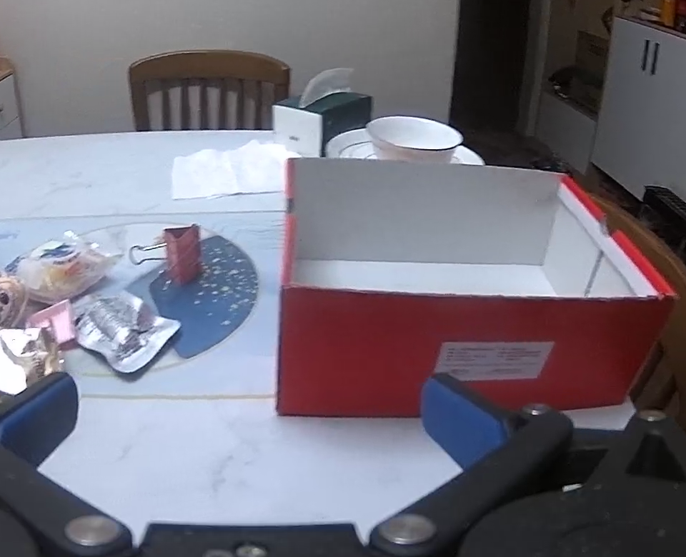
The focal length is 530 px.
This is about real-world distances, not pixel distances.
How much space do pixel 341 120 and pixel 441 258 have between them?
0.319 m

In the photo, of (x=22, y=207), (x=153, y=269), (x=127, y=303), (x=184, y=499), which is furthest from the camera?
(x=22, y=207)

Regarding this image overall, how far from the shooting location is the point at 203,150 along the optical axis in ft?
2.468

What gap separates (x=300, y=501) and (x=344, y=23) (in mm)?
1363

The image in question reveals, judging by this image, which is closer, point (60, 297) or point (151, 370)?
point (151, 370)

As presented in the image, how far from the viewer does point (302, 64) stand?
1423 mm

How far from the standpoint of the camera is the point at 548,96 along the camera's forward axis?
298.3 centimetres

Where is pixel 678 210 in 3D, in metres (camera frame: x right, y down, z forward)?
(1.399, -0.253, 1.866)

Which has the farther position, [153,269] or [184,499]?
[153,269]

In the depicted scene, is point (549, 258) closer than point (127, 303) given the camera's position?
No

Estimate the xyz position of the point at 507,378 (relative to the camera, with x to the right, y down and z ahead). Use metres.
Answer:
(0.116, 0.070, 0.356)

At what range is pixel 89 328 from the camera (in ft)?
1.314

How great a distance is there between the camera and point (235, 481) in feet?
1.029

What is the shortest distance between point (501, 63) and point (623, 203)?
1.215 m

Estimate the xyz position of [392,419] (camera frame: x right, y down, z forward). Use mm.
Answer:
(37, 100, 371)

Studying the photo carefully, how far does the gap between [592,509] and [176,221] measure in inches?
22.64

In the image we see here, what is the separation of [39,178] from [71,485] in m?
0.534

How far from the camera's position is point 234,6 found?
129.5 cm

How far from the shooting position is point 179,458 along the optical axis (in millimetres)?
321

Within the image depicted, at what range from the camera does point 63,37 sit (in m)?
1.237

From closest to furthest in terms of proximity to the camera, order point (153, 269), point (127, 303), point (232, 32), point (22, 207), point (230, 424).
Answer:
1. point (230, 424)
2. point (127, 303)
3. point (153, 269)
4. point (22, 207)
5. point (232, 32)

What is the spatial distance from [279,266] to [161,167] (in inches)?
11.97

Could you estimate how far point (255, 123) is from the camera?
1.438m
